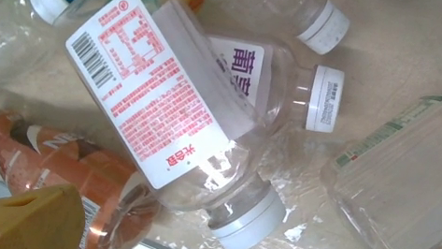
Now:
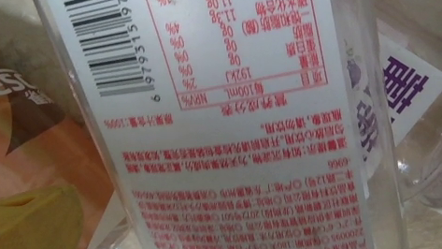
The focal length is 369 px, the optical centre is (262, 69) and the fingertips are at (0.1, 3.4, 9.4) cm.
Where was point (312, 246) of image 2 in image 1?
[186, 118]
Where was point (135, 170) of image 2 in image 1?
[116, 115]
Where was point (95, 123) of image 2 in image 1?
[95, 100]
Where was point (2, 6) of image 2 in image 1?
[70, 107]
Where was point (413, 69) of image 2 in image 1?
[246, 50]
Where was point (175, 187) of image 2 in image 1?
[130, 114]
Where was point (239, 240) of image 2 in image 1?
[159, 128]
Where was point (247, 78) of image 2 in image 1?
[139, 58]
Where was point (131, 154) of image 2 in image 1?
[113, 108]
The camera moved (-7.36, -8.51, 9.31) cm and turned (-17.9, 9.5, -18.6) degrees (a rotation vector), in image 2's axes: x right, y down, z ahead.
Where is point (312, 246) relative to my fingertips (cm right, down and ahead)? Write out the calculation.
Match in image 1: (186, 118)
Lens distortion: small
Without the rotation = (186, 118) rotated by (17.9, -9.5, 18.6) degrees = (125, -37)
Parallax in y = -37 - 246 = -283 px
Pixels from centre = -37 - 69 = -106 px
Depth = (focal length * move down - pixels from centre * move ahead) / parallax = (369 * (-8.51) - (-106) * 9.31) / (-283) = (-3140.19 - (-986.86)) / (-283) = -2153.33 / (-283) = 7.6 cm
Right of the camera = (x - centre x) * depth / focal length = (312 - 262) * 7.6 / 369 = 1.0 cm
Down from the camera = (y - centre y) * depth / focal length = (246 - 69) * 7.6 / 369 = 3.6 cm
Offset = (right, down, depth) - fingertips = (1.0, 3.6, 7.6) - (0.1, 3.4, 9.4) = (0.9, 0.2, -1.8) cm
Between the fingers? yes
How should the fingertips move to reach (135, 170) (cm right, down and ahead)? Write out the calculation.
Match in image 1: (116, 115)
Lens distortion: small
Without the rotation = (116, 115) rotated by (17.9, -9.5, 18.6) degrees = (46, -67)
Parallax in y = -67 - 170 = -237 px
Pixels from centre = -67 - 69 = -136 px
Depth = (focal length * move down - pixels from centre * move ahead) / parallax = (369 * (-8.51) - (-136) * 9.31) / (-237) = (-3140.19 - (-1266.16)) / (-237) = -1874.03 / (-237) = 7.9 cm
Right of the camera = (x - centre x) * depth / focal length = (135 - 262) * 7.9 / 369 = -2.7 cm
Down from the camera = (y - centre y) * depth / focal length = (170 - 69) * 7.9 / 369 = 2.2 cm
Offset = (right, down, depth) - fingertips = (-2.7, 2.2, 7.9) - (0.1, 3.4, 9.4) = (-2.8, -1.2, -1.5) cm
Between the fingers? maybe
